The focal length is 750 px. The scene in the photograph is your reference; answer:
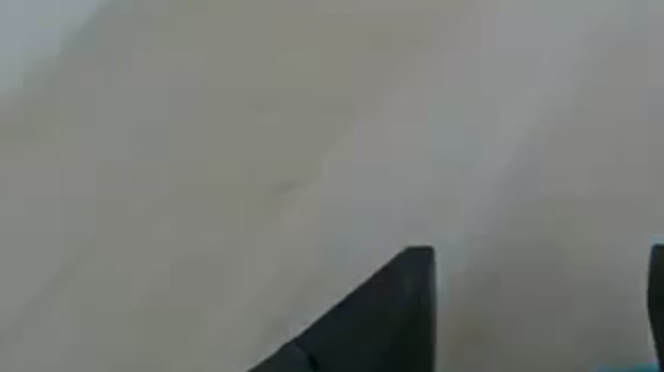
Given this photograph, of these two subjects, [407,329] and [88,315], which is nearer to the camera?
[407,329]

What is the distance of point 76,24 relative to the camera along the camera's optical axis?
5.39 inches

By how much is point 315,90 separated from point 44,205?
1.84 inches

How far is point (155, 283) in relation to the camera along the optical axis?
0.125m

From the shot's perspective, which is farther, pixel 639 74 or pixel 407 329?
pixel 639 74

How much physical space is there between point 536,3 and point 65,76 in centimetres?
8.4

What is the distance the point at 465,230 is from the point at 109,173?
5.9 centimetres

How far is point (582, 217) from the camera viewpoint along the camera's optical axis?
0.125 metres

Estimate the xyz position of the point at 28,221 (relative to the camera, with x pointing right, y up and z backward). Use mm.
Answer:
(-47, -5, -128)

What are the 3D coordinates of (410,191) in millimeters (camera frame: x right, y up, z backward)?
(14, -1, -127)

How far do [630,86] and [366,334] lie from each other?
8.1 centimetres

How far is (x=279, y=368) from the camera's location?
0.237 ft

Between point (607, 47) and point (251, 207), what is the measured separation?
0.071 metres

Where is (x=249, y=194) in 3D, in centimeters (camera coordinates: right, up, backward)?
(-1.3, -0.1, -12.8)

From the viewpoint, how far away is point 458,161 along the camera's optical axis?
12.8 centimetres

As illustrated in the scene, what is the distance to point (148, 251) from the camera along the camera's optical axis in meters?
0.126

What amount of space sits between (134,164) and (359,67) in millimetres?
41

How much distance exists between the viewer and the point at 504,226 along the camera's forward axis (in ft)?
0.411

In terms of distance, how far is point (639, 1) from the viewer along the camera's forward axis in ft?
0.444

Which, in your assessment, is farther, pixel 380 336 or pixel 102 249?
pixel 102 249

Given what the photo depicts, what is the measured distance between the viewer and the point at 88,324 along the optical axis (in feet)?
0.406
